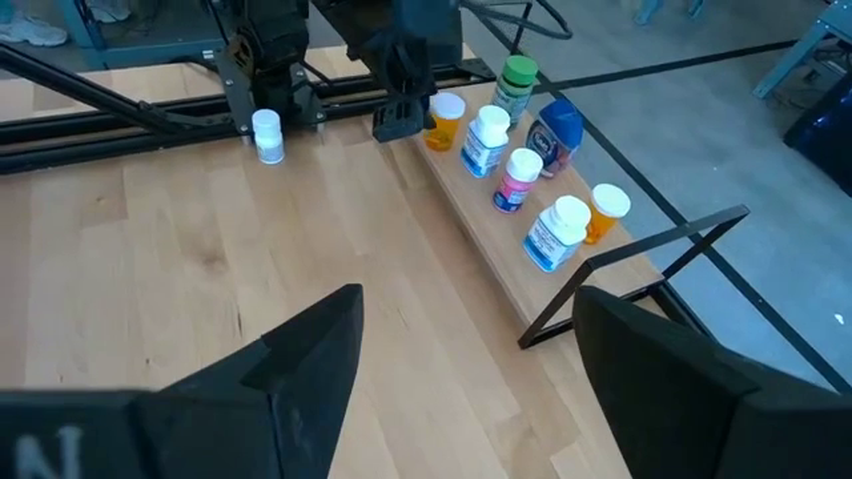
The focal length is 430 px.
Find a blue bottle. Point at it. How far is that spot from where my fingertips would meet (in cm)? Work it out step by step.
Where the fingertips would meet: pixel (466, 311), depth ≈ 10.9 cm
Blue bottle: pixel (559, 132), depth ≈ 55.1 cm
Forward = object depth − fingertip depth = 55.1 − 10.9 = 44.2 cm
Right of the fingertips ≈ 16.4 cm
Down from the fingertips ≈ -15.5 cm
Total distance = √(forward² + right² + down²) = √(44.2² + 16.4² + (-15.5)²) = 49.6 cm
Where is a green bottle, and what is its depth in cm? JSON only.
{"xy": [515, 83], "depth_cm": 57.5}
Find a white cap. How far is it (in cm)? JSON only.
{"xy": [606, 209], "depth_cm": 49.2}
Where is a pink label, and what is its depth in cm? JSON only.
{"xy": [515, 182], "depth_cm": 50.4}
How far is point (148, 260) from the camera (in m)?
0.481
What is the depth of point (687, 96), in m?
2.538
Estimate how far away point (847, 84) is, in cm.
212.2
